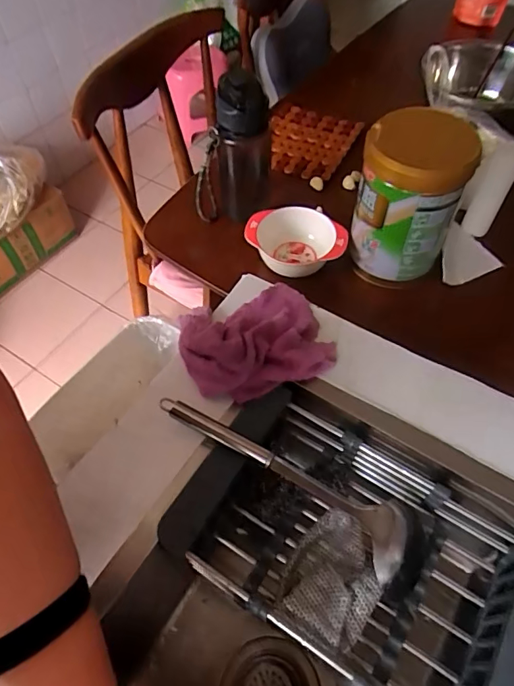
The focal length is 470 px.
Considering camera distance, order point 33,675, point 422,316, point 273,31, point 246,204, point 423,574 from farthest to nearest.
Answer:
point 273,31
point 246,204
point 422,316
point 423,574
point 33,675

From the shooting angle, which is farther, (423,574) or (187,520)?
(423,574)

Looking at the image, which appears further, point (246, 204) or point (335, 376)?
point (246, 204)

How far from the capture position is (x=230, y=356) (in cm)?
48.5

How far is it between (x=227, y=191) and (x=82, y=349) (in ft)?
4.012

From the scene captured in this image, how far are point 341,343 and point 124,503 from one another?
28.8 centimetres

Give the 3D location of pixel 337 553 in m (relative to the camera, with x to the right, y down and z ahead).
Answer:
(0.085, 0.221, 0.496)

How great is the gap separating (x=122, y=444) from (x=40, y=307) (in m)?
1.536

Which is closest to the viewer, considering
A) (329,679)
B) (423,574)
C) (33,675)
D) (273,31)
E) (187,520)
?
(33,675)

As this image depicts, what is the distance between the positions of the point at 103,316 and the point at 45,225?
0.413m

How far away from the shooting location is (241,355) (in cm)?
48.9

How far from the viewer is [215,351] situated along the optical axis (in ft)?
1.595

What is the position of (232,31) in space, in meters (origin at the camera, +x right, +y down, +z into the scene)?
(-0.117, -1.512, 2.289)

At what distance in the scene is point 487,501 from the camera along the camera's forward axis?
18.13 inches

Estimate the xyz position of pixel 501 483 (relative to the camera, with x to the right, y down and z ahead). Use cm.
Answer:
(23.6, 13.5, 45.4)

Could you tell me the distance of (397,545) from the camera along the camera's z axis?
451 mm

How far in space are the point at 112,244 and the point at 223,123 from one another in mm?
1502

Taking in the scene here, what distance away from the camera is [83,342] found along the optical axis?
178.5 centimetres

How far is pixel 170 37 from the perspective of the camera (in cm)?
99.6

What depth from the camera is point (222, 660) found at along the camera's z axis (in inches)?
21.17

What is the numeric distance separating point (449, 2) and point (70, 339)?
169.9cm

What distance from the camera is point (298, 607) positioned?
444mm

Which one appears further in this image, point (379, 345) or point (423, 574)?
point (379, 345)
